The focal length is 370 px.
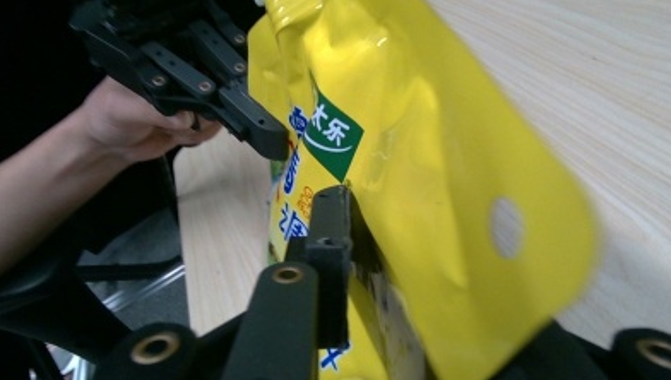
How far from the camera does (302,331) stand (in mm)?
56

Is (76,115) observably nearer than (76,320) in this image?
Yes

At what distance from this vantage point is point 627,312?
6.63 inches

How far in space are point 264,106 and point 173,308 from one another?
1186 millimetres

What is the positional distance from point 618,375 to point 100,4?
0.241 metres

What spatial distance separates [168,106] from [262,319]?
156mm

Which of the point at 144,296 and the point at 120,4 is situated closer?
the point at 120,4

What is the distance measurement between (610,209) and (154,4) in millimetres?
265

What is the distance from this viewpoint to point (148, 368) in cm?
5.2

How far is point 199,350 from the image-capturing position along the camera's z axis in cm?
5.7

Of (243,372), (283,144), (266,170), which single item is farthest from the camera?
(266,170)

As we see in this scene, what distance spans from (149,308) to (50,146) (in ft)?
3.667

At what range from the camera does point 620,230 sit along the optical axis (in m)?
0.189

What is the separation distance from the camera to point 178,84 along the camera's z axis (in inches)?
7.21

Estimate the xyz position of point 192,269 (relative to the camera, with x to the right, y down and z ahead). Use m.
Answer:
(-0.115, 0.064, 0.298)

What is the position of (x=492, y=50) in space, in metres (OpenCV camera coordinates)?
(0.130, -0.116, 0.310)

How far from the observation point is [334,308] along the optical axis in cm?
7.6

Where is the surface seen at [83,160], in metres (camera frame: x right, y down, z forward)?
(-0.186, -0.022, 0.269)

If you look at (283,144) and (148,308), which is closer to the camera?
(283,144)

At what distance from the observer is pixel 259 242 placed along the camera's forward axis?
287mm

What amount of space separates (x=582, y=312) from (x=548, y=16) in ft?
0.810

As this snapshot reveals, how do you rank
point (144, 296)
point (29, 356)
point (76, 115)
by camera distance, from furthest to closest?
point (144, 296) > point (29, 356) > point (76, 115)

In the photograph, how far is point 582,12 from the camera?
0.957 feet
